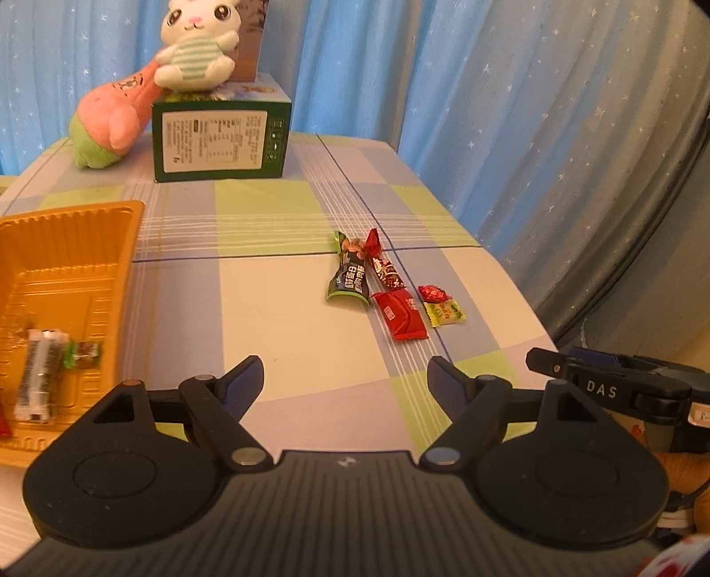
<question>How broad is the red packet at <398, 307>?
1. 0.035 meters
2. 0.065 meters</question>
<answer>1. 0.035 meters</answer>
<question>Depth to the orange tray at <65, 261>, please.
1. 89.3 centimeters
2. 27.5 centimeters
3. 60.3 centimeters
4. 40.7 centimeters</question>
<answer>2. 27.5 centimeters</answer>
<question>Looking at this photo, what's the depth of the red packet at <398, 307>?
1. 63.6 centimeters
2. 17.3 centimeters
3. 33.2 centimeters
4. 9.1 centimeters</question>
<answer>3. 33.2 centimeters</answer>
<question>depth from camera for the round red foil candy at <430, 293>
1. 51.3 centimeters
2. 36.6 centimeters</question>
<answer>2. 36.6 centimeters</answer>
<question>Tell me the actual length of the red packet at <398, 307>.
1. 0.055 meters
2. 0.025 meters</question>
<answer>1. 0.055 meters</answer>
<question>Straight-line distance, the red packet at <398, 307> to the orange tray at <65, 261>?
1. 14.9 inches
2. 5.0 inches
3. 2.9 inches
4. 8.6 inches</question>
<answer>1. 14.9 inches</answer>
